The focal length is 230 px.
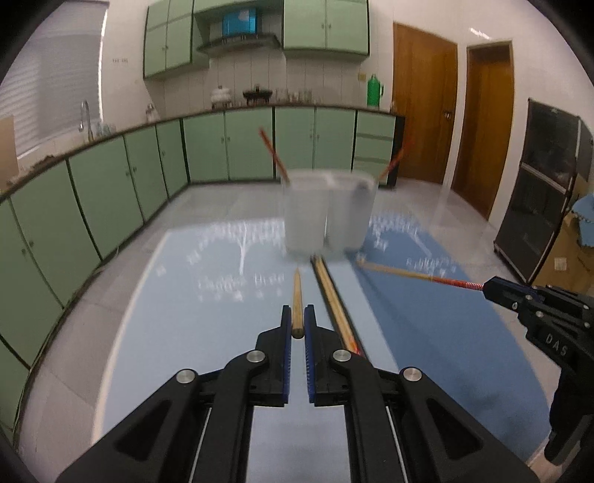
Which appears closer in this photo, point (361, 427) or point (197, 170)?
point (361, 427)

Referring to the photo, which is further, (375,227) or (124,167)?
(124,167)

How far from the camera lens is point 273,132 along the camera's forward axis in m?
1.851

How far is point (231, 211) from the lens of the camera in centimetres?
165.9

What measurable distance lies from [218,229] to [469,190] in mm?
2895

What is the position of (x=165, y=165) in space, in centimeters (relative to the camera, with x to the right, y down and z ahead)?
(-117.0, -77.1, 166.7)

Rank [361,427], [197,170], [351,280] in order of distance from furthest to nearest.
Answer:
[197,170] > [351,280] > [361,427]

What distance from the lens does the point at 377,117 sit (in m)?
1.689

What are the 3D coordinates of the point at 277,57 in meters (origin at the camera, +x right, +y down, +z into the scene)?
(-0.208, -2.107, 1.787)

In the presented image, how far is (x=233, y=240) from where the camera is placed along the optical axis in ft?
1.376

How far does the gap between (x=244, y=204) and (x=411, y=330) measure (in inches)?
66.37

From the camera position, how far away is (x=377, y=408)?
4.9 centimetres

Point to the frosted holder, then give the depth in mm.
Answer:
(332,216), 361 mm

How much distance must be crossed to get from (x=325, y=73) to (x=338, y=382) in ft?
8.862

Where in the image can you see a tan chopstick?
[296,297]

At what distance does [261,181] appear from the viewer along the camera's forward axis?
2.177 m

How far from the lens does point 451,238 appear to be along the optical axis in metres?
1.423

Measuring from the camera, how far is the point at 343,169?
2.032 meters

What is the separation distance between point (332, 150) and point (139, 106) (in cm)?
214.0
